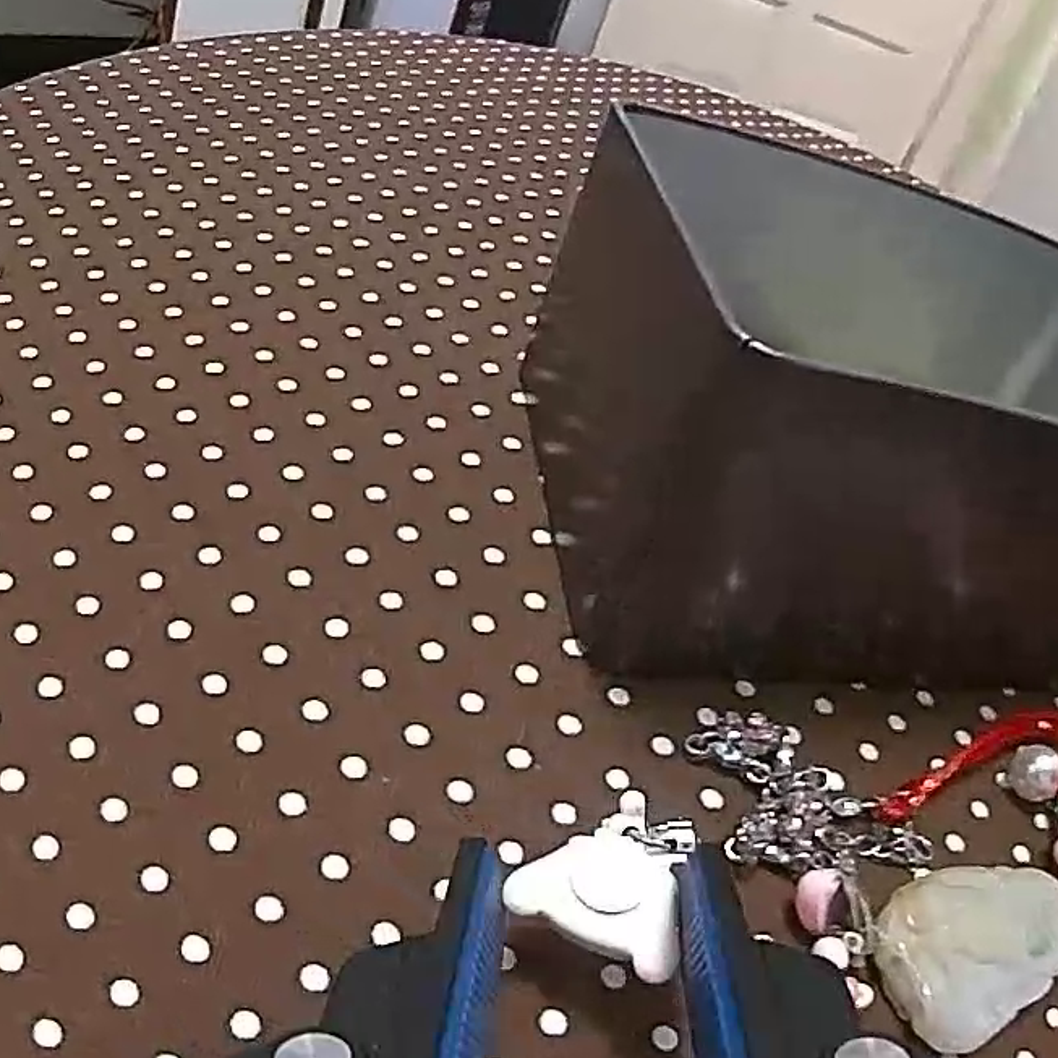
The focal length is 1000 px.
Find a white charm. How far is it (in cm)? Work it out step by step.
Position in the image: (598, 911)
Edges: (564, 844), (635, 973)
Apparent size = √((635 − 564)² + (973 − 844)²) = 147 px
True size ≈ 1.9 cm
Distance from the camera = focal length × true size / apparent size = 1000 × 1.9 / 147 = 12.9 cm
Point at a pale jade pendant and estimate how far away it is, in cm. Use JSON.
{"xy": [971, 951], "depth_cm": 14.6}
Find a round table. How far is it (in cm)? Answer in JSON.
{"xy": [23, 554], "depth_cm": 14.8}
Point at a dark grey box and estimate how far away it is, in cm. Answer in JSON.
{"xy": [898, 457], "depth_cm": 14.4}
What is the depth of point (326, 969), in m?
0.12
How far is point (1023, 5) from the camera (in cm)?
186.2
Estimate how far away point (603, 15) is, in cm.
188.2
